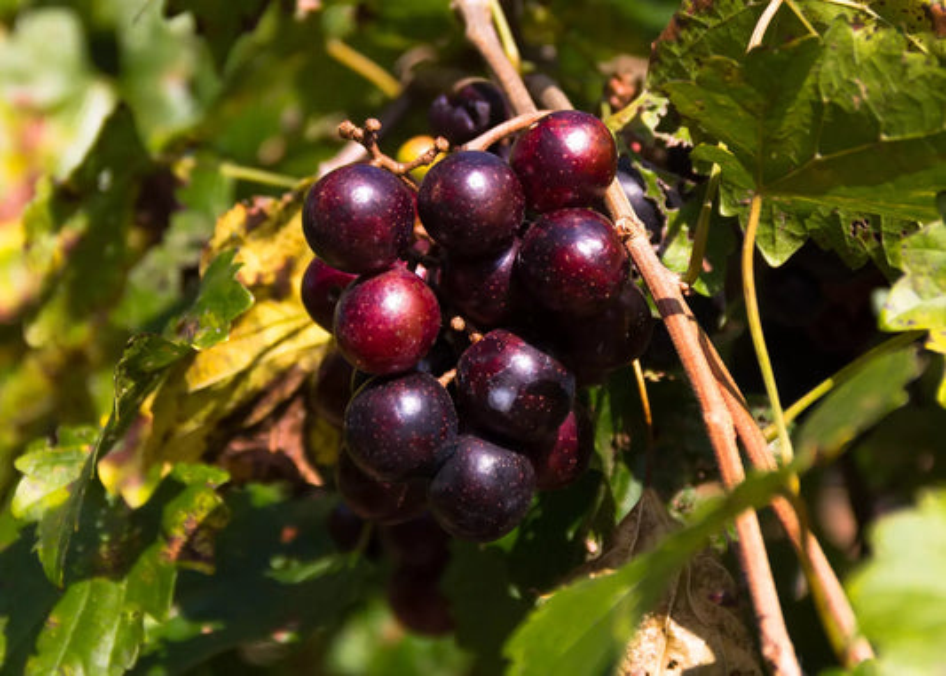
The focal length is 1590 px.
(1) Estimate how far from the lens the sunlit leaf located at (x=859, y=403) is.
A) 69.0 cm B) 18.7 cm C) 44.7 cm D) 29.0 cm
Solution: D) 29.0 cm
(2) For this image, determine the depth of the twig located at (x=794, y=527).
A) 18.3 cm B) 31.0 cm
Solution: B) 31.0 cm
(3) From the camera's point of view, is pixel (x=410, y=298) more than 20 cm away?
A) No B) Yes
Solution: B) Yes
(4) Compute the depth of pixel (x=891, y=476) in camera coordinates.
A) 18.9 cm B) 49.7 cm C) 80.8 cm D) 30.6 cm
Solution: B) 49.7 cm
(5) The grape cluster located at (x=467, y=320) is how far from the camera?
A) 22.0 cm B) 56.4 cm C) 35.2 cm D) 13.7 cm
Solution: C) 35.2 cm
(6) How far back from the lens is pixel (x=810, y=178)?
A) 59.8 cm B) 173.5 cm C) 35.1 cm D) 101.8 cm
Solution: C) 35.1 cm
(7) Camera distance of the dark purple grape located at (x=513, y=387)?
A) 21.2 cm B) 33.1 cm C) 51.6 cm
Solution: B) 33.1 cm
